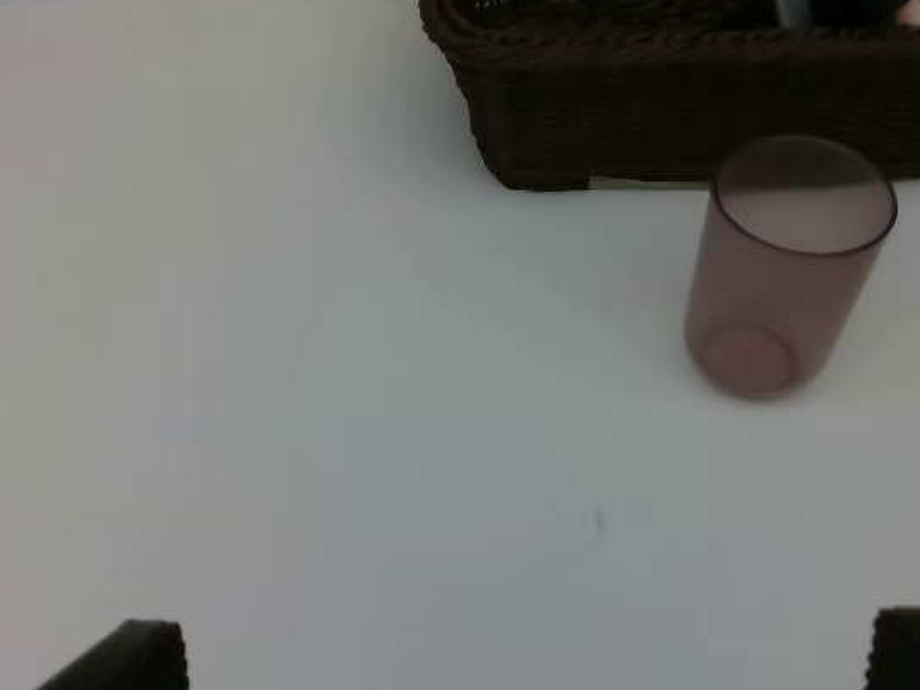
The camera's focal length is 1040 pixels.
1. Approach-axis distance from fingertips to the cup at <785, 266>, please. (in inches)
About 10.1 in
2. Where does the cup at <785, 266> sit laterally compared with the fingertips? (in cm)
Right 10.0 cm
